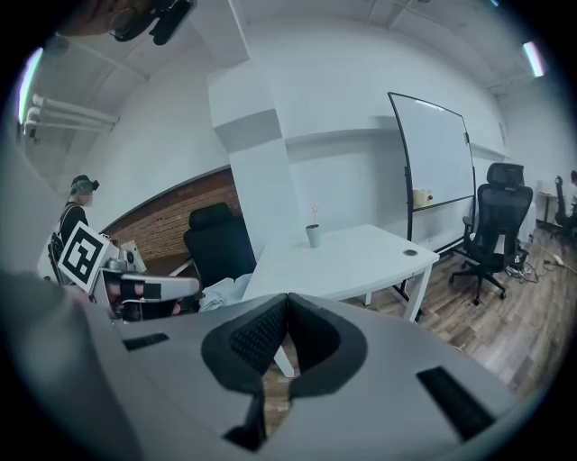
1. At what distance from the camera does point (302, 285) appear?
About 46.0 cm.
2. At what distance from the camera does point (395, 158) appear?
About 95.8 cm.
3. At what distance from the camera does point (393, 296) appear?
About 101.6 cm.
4. At what distance from the camera does point (365, 189) appear?
About 104.3 cm.
5. At what distance from the camera does point (250, 284) appear?
About 52.7 cm.
6. At what distance from the camera does point (219, 185) appear?
About 108.1 cm.
7. Guess how far point (184, 220) is from the lens.
About 116.9 cm.
8. Length of the straight line joining point (393, 296) and point (184, 220)?
About 215.6 cm.
